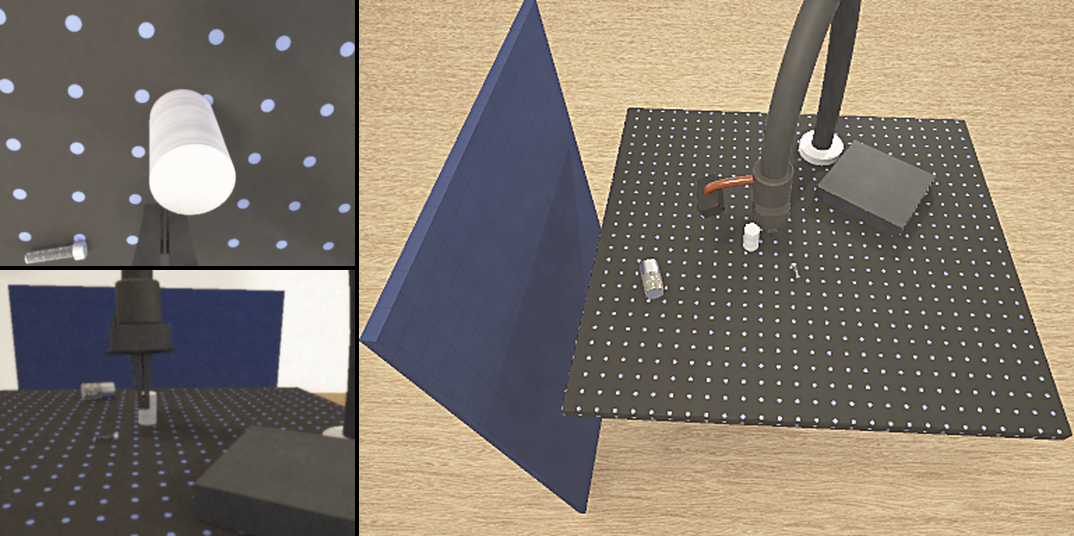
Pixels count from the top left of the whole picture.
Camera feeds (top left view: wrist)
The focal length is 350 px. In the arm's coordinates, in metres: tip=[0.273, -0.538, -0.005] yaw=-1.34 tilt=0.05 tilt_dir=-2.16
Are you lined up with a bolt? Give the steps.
Bolt: pixel (59, 253)
Where the gripper would land: (162, 168)
Error right in the picture ≈ -0.053 m
Error up in the picture ≈ -0.046 m
Picture right, in the arm's axes = (cos(yaw), sin(yaw)) = (cos(-1.34), sin(-1.34)) = (0.229, -0.973)
Picture up, in the arm's axes = (-sin(yaw), cos(yaw)) = (0.973, 0.229)
Move = error right · picture right + error up · picture up = -0.053 · (0.229, -0.973) + (-0.046) · (0.973, 0.229) = (-0.057, 0.041) m
Target = tip + move = (0.273, -0.538) + (-0.057, 0.041) = (0.216, -0.497) m
Distance to move = √((-0.057)² + 0.041²) = 0.070 m
Lined up (within 0.02 m)? 0.070 ≥ 0.02, so no
